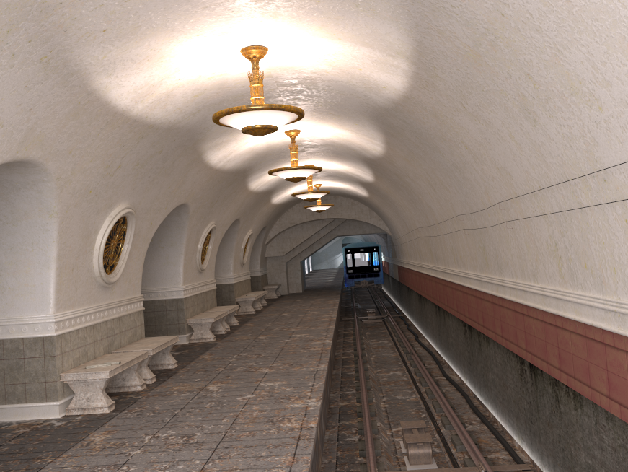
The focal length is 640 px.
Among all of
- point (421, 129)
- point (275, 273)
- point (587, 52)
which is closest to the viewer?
point (587, 52)

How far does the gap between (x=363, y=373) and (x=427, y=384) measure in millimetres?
1371

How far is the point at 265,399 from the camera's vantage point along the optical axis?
785cm

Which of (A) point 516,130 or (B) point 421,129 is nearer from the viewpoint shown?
(A) point 516,130

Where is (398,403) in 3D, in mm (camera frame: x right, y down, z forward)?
(1562, 3087, 11906)

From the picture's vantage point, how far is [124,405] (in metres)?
8.06

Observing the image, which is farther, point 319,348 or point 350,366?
point 350,366

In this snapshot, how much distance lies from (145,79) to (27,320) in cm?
328

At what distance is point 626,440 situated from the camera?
203 inches

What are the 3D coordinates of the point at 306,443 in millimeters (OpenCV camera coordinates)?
(-73, 1907, 5931)

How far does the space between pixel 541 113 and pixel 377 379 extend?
10.1 metres

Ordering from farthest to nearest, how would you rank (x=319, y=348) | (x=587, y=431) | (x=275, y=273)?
(x=275, y=273)
(x=319, y=348)
(x=587, y=431)

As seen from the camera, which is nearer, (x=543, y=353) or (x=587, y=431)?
(x=587, y=431)

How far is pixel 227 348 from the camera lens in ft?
41.2

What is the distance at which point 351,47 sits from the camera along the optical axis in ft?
21.6

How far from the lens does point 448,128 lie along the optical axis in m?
7.50

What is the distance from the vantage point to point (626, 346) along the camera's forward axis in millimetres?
4757

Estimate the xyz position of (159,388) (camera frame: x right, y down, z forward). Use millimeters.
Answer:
(-2160, 2133, 9002)

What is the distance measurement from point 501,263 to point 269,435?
153 inches

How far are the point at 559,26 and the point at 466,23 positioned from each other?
1.03 meters

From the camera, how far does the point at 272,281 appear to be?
27.8 m

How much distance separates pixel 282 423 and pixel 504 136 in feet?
12.0

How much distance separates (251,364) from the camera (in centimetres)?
1050
